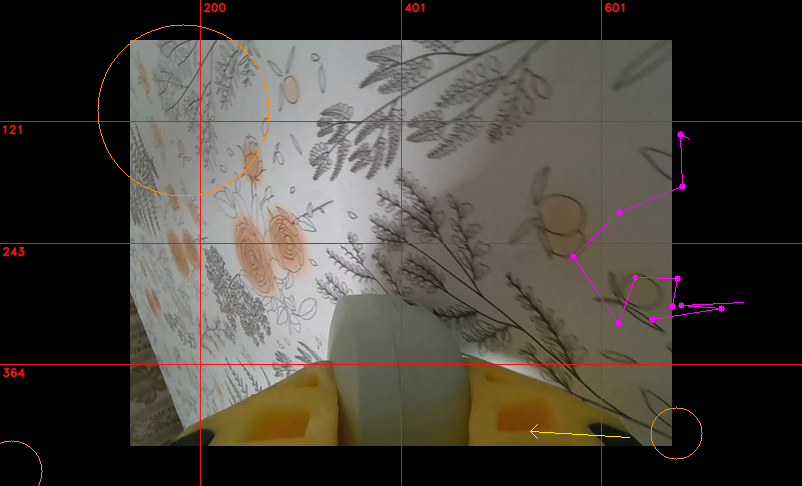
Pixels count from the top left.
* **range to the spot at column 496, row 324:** 99 mm
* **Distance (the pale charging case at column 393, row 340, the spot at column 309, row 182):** 77 mm
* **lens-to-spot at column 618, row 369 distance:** 80 mm
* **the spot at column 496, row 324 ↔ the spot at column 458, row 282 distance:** 15 mm
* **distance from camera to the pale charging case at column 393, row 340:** 84 mm
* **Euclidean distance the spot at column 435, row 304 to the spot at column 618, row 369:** 49 mm
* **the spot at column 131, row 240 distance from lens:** 433 mm
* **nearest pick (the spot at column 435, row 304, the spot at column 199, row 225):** The spot at column 435, row 304
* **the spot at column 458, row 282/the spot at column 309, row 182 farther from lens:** The spot at column 309, row 182
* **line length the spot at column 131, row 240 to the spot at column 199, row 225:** 263 mm
